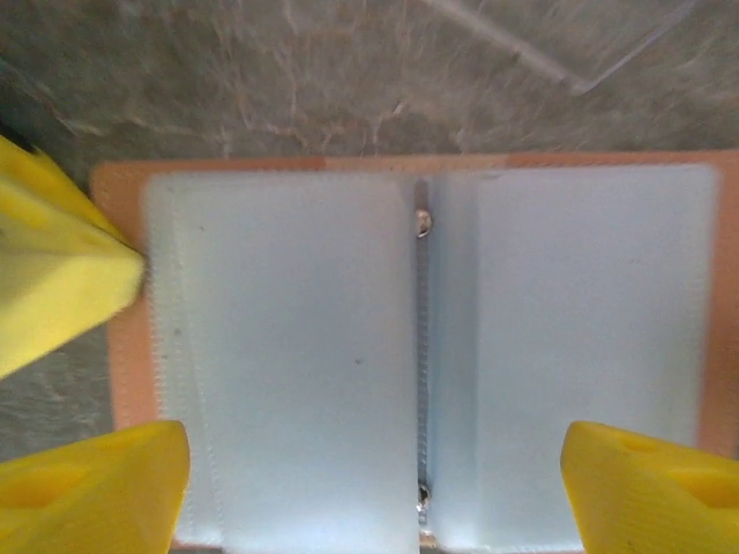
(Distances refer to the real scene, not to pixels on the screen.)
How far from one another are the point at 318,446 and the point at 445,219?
0.063 m

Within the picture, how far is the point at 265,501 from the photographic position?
0.113 metres

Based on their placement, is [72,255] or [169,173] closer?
[72,255]

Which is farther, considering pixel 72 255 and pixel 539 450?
pixel 539 450

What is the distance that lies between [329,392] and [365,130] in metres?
0.064

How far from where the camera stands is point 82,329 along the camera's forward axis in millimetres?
104

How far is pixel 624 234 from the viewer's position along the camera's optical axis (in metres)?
0.101

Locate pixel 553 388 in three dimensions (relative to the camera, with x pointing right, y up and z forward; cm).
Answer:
(4.3, -2.8, 10.8)

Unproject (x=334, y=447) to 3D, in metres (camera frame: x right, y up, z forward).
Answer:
(-0.010, -0.042, 0.110)

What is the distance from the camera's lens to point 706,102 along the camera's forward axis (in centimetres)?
10.5

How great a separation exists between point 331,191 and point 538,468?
8.4 centimetres

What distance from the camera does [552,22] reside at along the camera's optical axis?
0.341ft

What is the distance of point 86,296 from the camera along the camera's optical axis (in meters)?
0.099

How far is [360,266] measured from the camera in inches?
4.00

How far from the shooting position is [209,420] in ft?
0.365

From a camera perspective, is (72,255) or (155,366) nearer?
(72,255)

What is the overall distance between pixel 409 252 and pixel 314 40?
2.18 inches

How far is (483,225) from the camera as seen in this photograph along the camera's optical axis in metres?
0.101

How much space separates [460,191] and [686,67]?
60 mm

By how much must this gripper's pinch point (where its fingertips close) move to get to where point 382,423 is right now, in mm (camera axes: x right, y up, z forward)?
(2, -1, 16)

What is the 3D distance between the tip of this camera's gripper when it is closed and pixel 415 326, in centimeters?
3.0

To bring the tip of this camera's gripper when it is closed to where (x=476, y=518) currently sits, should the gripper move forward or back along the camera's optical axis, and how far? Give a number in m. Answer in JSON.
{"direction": "forward", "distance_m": 0.021}

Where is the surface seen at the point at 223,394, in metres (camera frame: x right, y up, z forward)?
(-0.037, -0.029, 0.109)

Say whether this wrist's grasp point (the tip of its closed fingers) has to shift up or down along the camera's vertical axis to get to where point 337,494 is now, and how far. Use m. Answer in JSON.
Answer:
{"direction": "down", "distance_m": 0.020}
